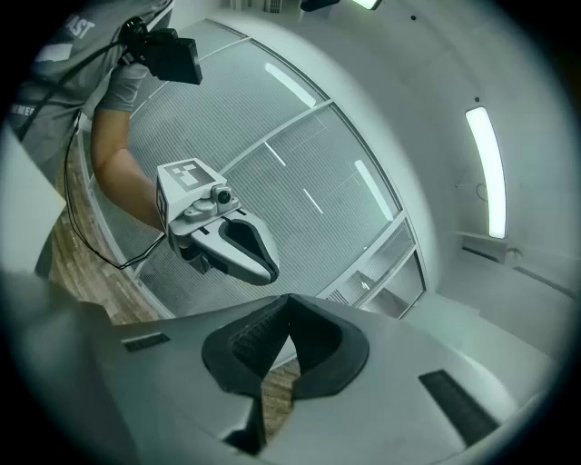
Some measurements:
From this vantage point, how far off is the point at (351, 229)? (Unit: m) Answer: Depth: 1.274 m.
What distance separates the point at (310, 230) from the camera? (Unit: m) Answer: Its depth is about 1.202 m.
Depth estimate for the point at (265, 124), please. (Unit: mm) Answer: Maybe 1023 mm.
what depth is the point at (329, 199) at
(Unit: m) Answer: 1.197 m or so.
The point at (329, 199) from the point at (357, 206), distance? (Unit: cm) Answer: roughly 31.3 cm
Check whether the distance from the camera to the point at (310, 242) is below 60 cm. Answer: nope
